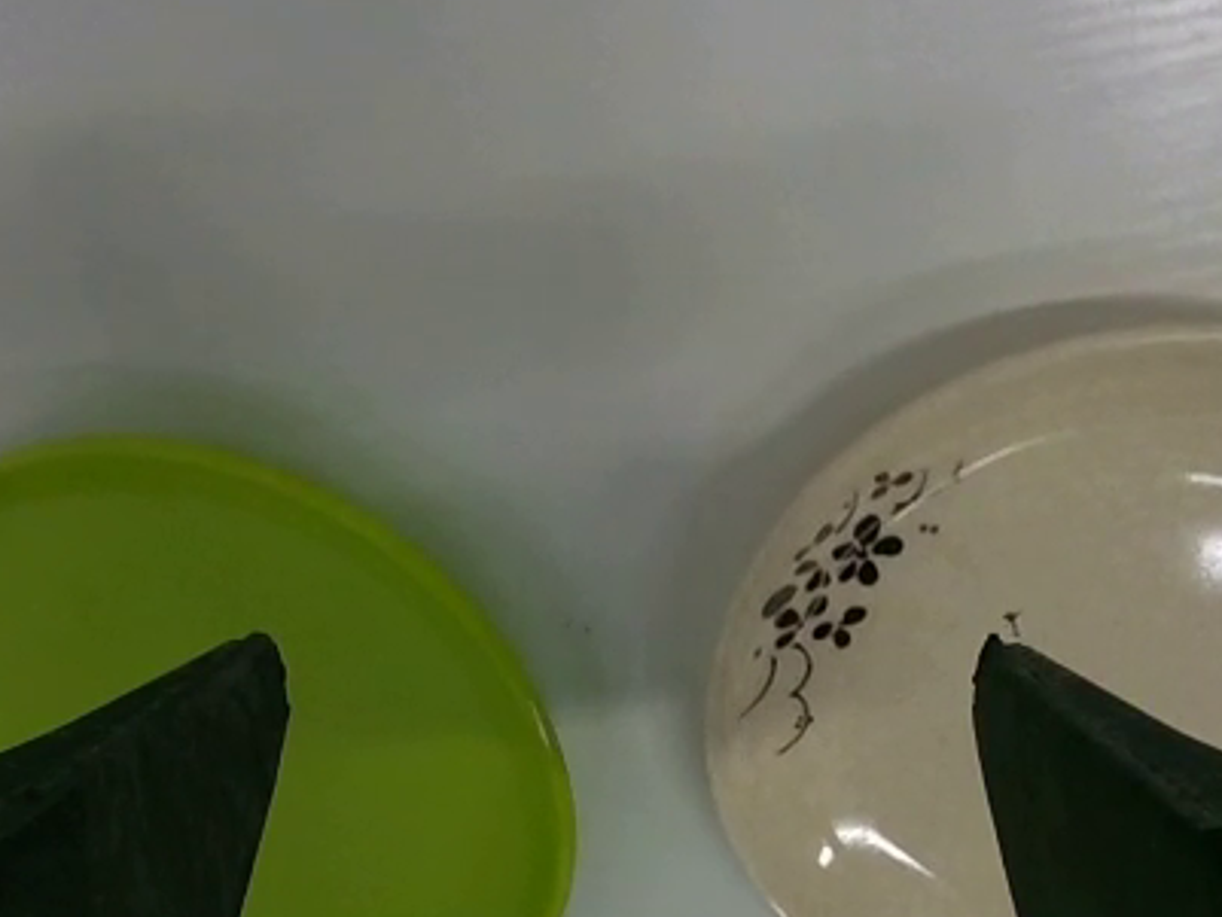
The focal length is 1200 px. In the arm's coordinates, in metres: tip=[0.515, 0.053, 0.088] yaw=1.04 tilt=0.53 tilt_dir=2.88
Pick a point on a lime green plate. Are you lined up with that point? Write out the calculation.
Lime green plate: pixel (80, 565)
Going straight down, the gripper lands at: (698, 489)
Offset right in the image ≈ -0.118 m
Offset up in the image ≈ -0.018 m
Image right, in the arm's axes = (cos(yaw), sin(yaw)) = (cos(1.04), sin(1.04)) = (0.506, 0.862)
Image up, in the arm's axes = (-sin(yaw), cos(yaw)) = (-0.862, 0.506)
Move = offset right × image right + offset up × image up = -0.118 × (0.506, 0.862) + (-0.018) × (-0.862, 0.506) = (-0.044, -0.111) m
Target = tip + move = (0.515, 0.053) + (-0.044, -0.111) = (0.471, -0.058) m
Distance to move = √((-0.044)² + (-0.111)²) = 0.119 m
Lined up (within 0.02 m)? 0.119 ≥ 0.02, so no
